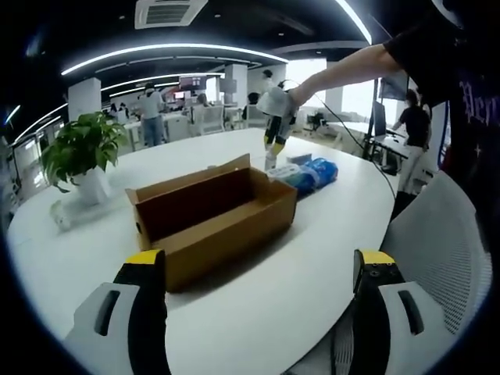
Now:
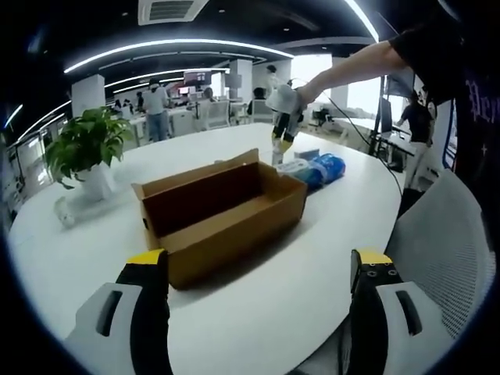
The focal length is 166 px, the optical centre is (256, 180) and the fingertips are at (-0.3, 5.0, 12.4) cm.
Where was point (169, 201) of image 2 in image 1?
[162, 206]
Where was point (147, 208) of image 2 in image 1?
[140, 213]
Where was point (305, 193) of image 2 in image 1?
[296, 198]
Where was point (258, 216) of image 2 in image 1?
[247, 220]
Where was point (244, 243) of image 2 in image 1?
[235, 247]
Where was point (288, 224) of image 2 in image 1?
[279, 229]
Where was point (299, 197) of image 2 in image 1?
[290, 202]
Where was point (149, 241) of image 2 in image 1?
[142, 245]
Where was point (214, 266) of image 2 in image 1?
[205, 270]
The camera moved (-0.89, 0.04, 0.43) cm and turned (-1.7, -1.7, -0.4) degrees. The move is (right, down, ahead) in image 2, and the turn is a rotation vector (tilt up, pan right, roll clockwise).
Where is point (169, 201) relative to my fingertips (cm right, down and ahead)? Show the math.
Same point in image 1: (162, 206)
Lens distortion: too large to triangulate
Depth ≈ 29.7 cm
Right of the camera ≈ -17.6 cm
Down from the camera ≈ 4.3 cm
From the fingertips = (right, down, depth) - fingertips = (-17.6, 4.3, 29.7) - (-0.3, 5.0, 12.4) = (-17.3, -0.7, 17.3) cm
Between the fingers? no
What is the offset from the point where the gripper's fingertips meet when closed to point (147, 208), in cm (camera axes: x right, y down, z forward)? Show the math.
Same point in image 1: (140, 213)
Lens distortion: too large to triangulate
Depth ≈ 26.9 cm
Right of the camera ≈ -21.4 cm
Down from the camera ≈ 5.5 cm
From the fingertips = (right, down, depth) - fingertips = (-21.4, 5.5, 26.9) - (-0.3, 5.0, 12.4) = (-21.1, 0.5, 14.5) cm
Between the fingers? no
